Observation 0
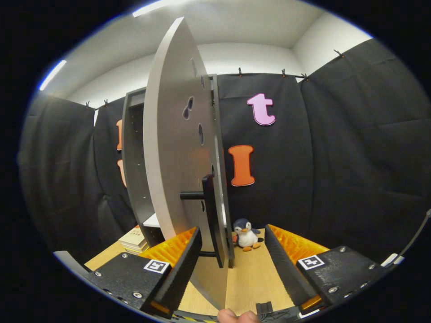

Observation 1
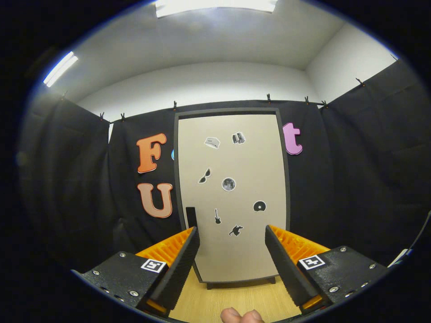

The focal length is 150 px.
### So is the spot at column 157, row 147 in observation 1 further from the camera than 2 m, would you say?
No.

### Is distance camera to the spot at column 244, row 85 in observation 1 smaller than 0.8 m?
No.

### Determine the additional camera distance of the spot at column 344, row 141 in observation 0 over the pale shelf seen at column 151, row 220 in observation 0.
0.103 m.

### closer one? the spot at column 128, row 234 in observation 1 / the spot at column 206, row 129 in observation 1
The spot at column 206, row 129 in observation 1.

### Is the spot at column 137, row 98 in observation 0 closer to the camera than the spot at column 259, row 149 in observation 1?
No.

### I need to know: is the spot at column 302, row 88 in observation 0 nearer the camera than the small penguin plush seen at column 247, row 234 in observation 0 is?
No.

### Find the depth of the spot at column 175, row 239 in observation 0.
0.112 m.

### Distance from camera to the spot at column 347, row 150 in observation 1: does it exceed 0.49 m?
Yes.

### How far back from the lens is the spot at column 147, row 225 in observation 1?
0.921 m.

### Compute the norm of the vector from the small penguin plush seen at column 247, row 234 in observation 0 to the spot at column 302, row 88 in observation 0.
1.219 m.

